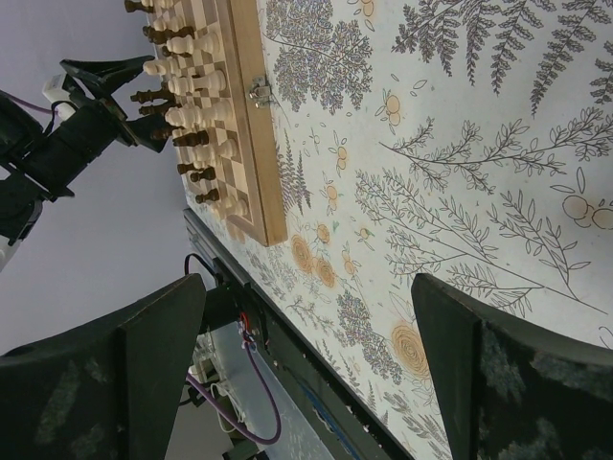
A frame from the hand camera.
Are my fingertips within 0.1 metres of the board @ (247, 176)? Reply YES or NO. NO
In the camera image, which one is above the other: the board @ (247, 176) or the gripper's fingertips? the board @ (247, 176)
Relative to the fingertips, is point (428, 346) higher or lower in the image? lower
